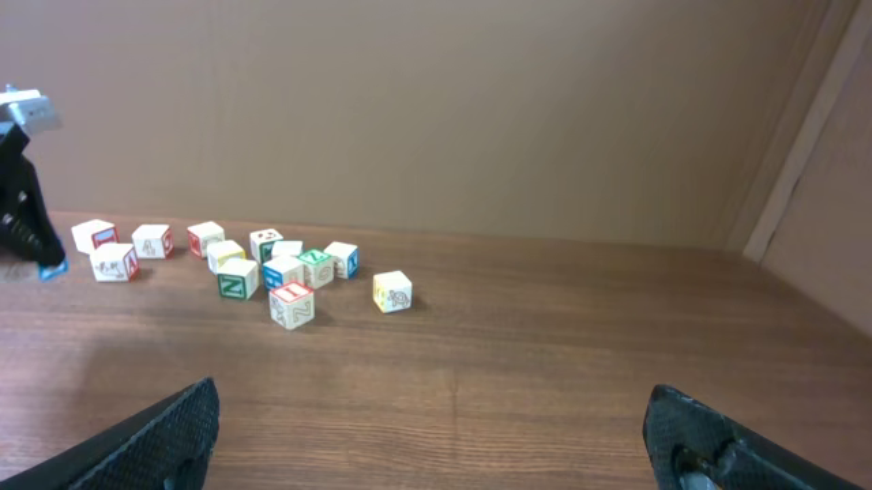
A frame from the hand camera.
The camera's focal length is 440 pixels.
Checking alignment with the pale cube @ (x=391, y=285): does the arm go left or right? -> Left
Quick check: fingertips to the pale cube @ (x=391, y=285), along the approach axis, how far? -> Around 12.2 in
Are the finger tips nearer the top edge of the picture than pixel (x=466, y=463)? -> Yes
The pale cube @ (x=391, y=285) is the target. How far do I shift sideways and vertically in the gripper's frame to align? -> 1.6 in left and 5.8 in down
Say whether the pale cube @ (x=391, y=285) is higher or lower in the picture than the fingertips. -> Higher
